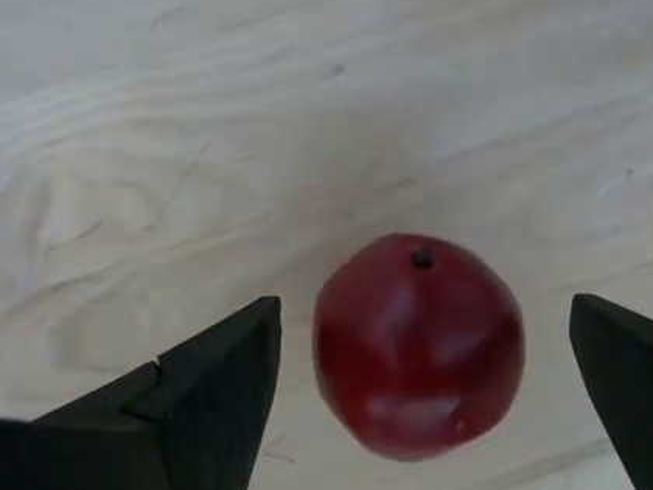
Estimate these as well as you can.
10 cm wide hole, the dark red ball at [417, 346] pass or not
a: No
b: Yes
b: Yes
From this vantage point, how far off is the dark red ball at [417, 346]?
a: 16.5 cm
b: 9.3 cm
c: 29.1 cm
b: 9.3 cm
